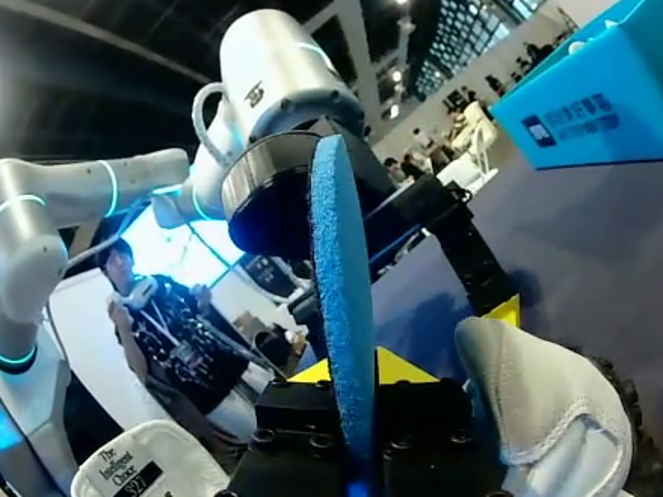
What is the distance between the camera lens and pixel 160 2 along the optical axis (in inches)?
117.33

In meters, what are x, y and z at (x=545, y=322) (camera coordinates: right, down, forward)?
(0.170, 0.063, 0.209)

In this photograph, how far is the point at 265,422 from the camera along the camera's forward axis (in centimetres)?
7.8

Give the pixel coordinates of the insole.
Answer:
(345, 314)

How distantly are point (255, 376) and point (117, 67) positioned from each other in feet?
15.305

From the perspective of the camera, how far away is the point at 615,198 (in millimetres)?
223

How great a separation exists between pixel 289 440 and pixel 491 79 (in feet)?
24.015

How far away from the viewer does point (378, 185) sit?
17.9 cm

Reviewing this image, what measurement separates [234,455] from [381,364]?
119.11 inches

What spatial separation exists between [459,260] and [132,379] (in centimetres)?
345.7

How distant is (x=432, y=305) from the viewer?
1.398ft

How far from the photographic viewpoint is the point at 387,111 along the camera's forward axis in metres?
6.835

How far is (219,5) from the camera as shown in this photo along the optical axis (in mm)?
3668

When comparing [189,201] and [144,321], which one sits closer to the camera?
[189,201]

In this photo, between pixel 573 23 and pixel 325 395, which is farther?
pixel 573 23

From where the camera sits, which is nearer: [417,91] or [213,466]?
[213,466]

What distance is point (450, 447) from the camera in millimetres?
61

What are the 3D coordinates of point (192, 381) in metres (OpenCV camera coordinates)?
(-0.679, 0.638, 1.334)
